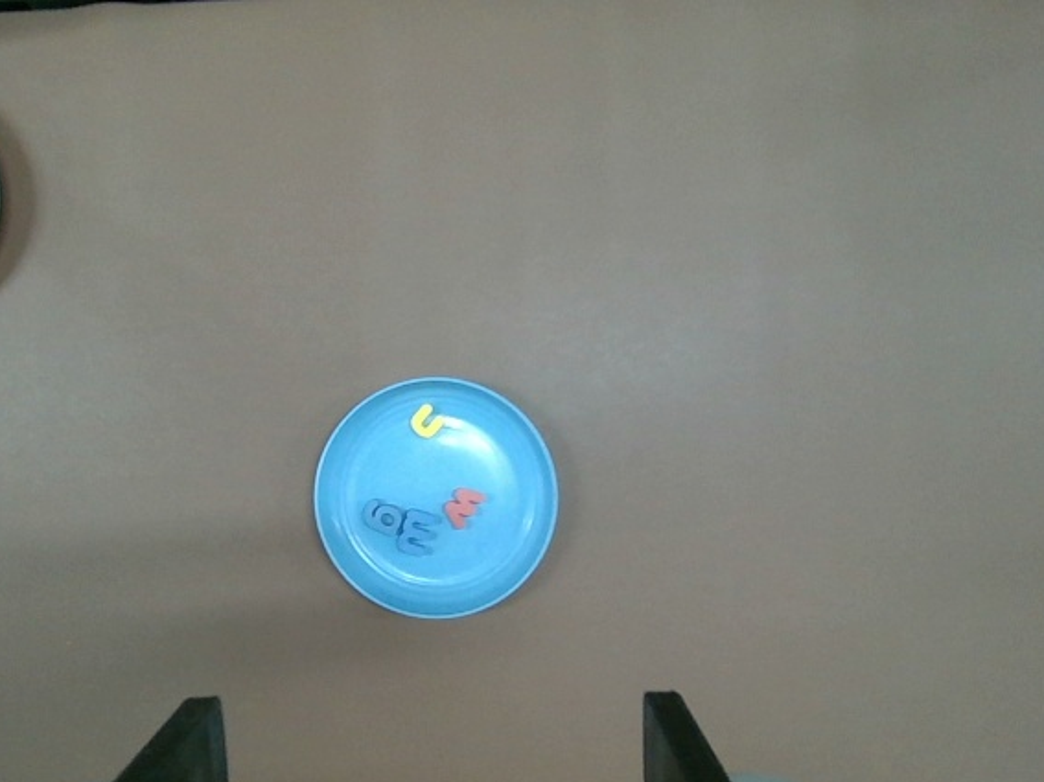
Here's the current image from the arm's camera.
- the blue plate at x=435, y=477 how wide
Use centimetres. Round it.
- 20 cm
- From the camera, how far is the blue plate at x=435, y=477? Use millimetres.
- 595 mm
